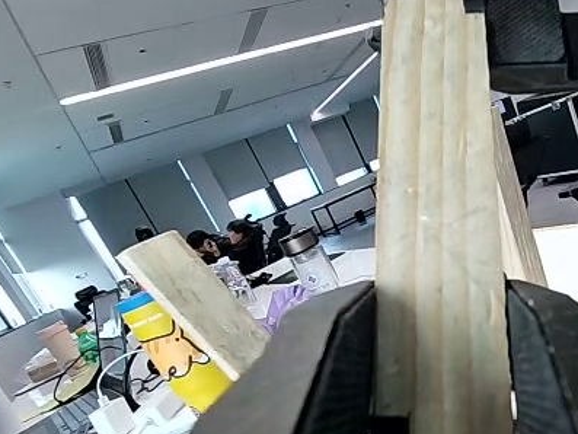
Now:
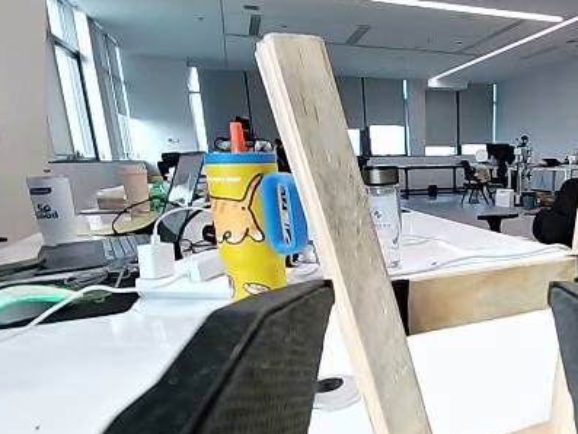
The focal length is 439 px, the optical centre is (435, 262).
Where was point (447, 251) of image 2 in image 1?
hidden
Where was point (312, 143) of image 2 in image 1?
[204, 323]
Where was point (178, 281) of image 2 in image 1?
[144, 432]
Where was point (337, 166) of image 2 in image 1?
[235, 331]
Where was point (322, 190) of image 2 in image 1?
[230, 358]
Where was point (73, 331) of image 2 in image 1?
out of view
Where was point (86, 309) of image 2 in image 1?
out of view
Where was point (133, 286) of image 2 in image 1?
out of view
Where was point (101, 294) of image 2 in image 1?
out of view
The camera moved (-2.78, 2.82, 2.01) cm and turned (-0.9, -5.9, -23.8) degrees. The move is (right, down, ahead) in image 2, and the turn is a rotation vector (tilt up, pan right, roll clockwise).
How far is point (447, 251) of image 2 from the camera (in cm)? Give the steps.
Same point in image 1: hidden, so can't triangulate
Depth by eye ≈ 91.5 cm
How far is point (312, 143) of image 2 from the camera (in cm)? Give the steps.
Same point in image 1: (204, 323)
Lens distortion: small
Corrected for the turn = (204, 323) rotated by (0.9, 5.9, 23.8) degrees = (255, 229)
Parallax in y = 229 − 143 = 86 px
Pixels from centre = 229 − 262 = -33 px
Depth = (focal length × move down − pixels from centre × move ahead) ÷ parallax = (439 × 2.82 − (-33) × 2.01) ÷ 86 = (1237.98 − (-66.33)) ÷ 86 = 1304.31 ÷ 86 = 15.2 cm
